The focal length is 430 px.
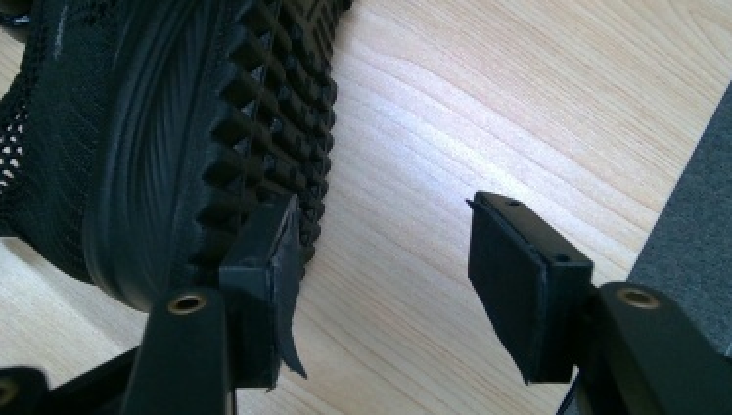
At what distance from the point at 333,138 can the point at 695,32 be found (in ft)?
0.618

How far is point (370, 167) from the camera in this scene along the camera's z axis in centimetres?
18.2

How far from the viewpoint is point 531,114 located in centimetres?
19.4

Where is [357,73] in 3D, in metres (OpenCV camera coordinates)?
(-0.004, -0.061, 0.190)

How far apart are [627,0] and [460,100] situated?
0.340 feet

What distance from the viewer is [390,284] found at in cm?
17.3

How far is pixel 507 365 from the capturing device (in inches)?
6.73

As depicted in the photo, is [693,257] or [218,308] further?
[693,257]

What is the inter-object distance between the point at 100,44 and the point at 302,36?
0.178 feet

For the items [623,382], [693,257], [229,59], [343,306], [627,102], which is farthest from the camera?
[693,257]

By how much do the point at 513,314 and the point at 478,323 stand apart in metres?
0.095

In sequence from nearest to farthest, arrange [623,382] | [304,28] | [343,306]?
1. [623,382]
2. [304,28]
3. [343,306]

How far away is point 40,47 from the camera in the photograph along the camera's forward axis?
13.0cm

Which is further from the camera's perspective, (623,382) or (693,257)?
(693,257)

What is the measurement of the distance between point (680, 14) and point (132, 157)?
0.832 feet

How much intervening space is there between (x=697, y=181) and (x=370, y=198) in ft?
3.280

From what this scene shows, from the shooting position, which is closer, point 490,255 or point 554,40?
point 490,255

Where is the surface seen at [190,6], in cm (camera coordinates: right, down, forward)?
(-4.2, -4.7, 9.7)

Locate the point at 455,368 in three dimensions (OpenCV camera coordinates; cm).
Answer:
(3.5, 6.3, 16.9)

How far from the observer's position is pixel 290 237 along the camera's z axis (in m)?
0.088

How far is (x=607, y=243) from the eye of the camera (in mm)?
185

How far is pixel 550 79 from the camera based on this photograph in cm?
19.8

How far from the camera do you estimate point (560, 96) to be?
19.7 centimetres
